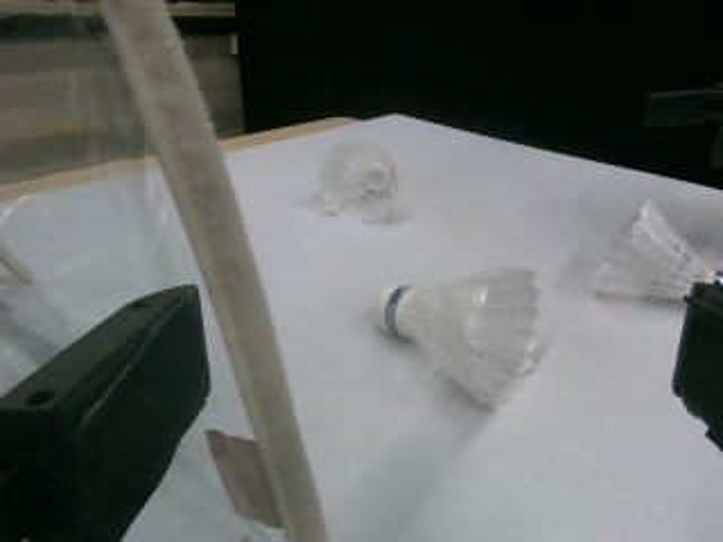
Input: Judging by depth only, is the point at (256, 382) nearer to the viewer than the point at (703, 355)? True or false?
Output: false
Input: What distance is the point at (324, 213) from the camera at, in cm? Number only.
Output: 39.2
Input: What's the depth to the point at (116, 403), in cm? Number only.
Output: 6.4
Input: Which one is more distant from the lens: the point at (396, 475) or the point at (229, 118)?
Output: point at (229, 118)
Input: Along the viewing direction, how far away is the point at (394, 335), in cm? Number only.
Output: 25.8
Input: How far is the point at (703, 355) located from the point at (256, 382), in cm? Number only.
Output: 8.9
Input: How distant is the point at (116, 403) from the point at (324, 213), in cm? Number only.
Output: 33.4
